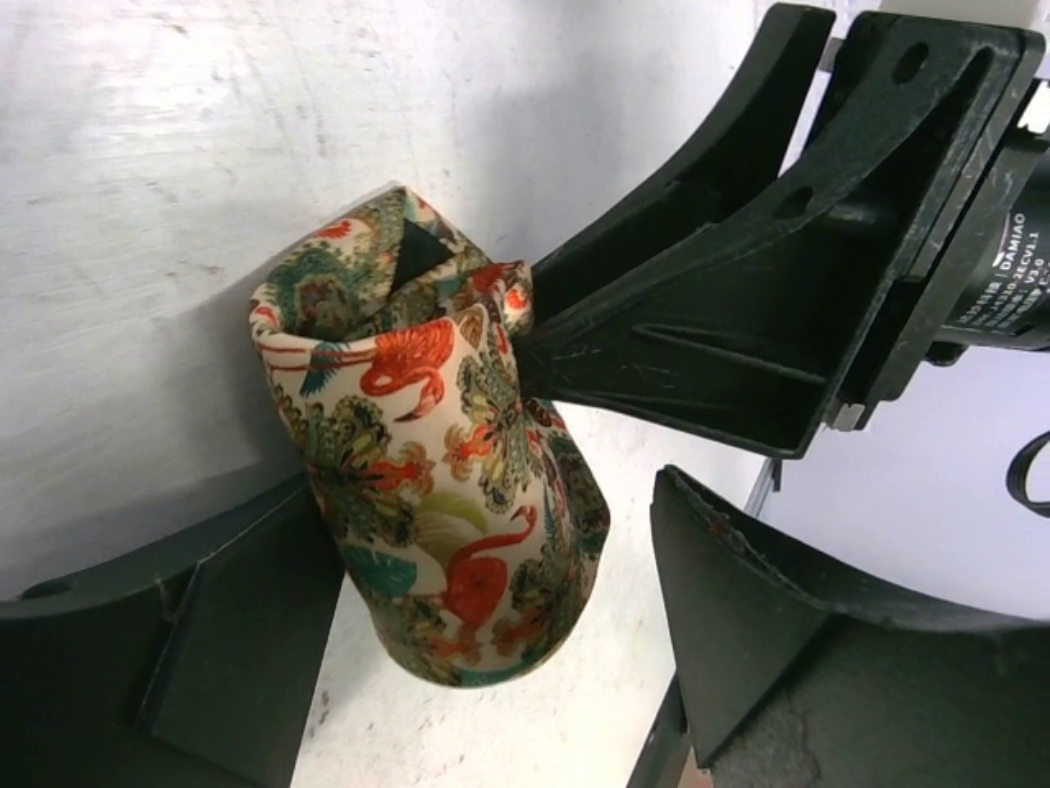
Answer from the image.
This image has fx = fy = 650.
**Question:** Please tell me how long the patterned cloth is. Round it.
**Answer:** 4 in or so.

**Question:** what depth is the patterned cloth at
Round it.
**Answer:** Around 4 in.

